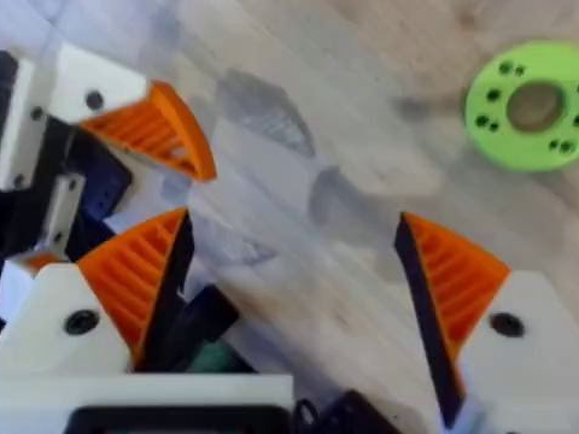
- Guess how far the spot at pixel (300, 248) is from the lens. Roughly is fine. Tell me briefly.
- Roughly 402 millimetres from the viewpoint.
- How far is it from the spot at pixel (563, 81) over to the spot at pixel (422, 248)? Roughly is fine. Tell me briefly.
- Just about 217 millimetres.
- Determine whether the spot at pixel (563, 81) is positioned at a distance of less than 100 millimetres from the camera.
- No.
